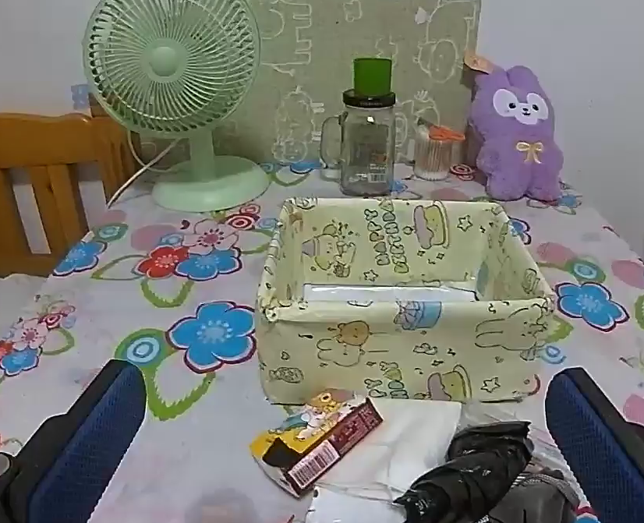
What's the camera's distance to the spot at (214, 100), in centimetres? -> About 53.5 centimeters from the camera.
Calculate the distance from the spot at (134, 356) to the spot at (77, 362). I need it in centimetres. -> ~5.4 centimeters
Estimate the camera's range to the spot at (77, 362). I need it in centimetres. -> Roughly 37.8 centimeters.
Compute the depth of the spot at (172, 10) in camera coordinates. I need it in centimetres. -> About 45.7 centimeters from the camera.
checking depth order, the spot at (343, 204) or the spot at (369, 373) nearer the camera? -> The spot at (369, 373), by the look of it.
How far away does the spot at (134, 356) sit from the point where this was shot, in centimetres? -> I'd say 39.1 centimeters.
What depth does the camera see the spot at (219, 25) at, in centimetres? -> Somewhere near 47.5 centimeters.
